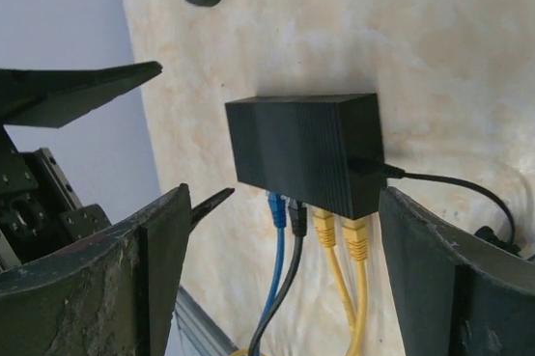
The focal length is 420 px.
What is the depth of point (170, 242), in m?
0.123
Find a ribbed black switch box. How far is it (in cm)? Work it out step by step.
Pixel: (296, 134)
Edge pixels: (304, 96), (307, 202)
Apparent size = √((307 − 304)² + (202 − 96)²) = 106 px
Real size ≈ 6.7 cm
Distance = focal length × real size / apparent size = 420 × 6.7 / 106 = 26.5 cm
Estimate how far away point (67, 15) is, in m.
0.628
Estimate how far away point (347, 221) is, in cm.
24.8
